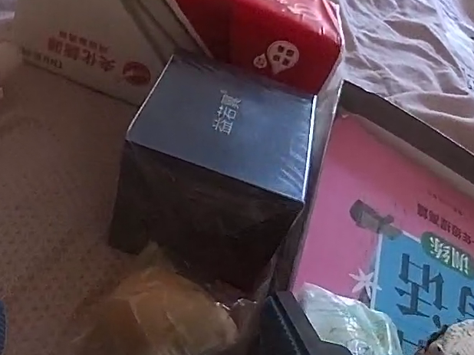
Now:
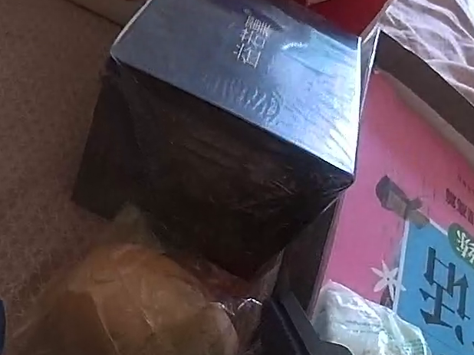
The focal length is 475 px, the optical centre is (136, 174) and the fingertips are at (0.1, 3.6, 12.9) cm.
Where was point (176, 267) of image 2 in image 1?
[187, 281]
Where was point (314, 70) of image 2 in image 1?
[278, 129]
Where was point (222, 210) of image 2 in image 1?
[216, 238]
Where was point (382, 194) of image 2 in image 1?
[355, 215]
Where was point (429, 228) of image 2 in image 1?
[402, 238]
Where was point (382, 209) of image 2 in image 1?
[356, 227]
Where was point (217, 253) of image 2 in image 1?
[219, 271]
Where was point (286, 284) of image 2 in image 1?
[277, 291]
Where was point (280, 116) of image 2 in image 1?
[251, 168]
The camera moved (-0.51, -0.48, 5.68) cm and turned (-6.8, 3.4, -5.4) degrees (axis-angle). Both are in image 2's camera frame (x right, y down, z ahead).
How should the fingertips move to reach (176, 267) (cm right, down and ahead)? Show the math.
Match in image 1: (187, 281)
Lens distortion: small
With the camera's turn undone = (187, 281) rotated by (6.8, -3.4, 5.4) degrees = (151, 226)
Shift in y = 226 - 267 = -41 px
Pixels from centre = 226 - 174 = 52 px
Depth = (focal length · move down - pixels from centre · move ahead) / shift = (475 · (-0.48) - 52 · 5.68) / (-41) = (-228 - 295.36) / (-41) = -523.36 / (-41) = 12.8 cm
Right of the camera = (x - centre x) · depth / focal length = (176 - 136) · 12.8 / 475 = 1.1 cm
Down from the camera = (y - centre y) · depth / focal length = (267 - 174) · 12.8 / 475 = 2.5 cm
Offset = (right, down, depth) - fingertips = (1.1, 2.5, 12.8) - (0.1, 3.6, 12.9) = (1.0, -1.1, -0.1) cm
Between the fingers? maybe
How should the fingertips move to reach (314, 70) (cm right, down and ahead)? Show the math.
Match in image 1: (278, 129)
Lens distortion: too large to triangulate
Depth by eye ≈ 13.7 cm
Right of the camera ≈ 5.5 cm
Down from the camera ≈ -3.2 cm
Offset = (right, down, depth) - fingertips = (5.5, -3.2, 13.7) - (0.1, 3.6, 12.9) = (5.4, -6.8, 0.8) cm
Between the fingers? no
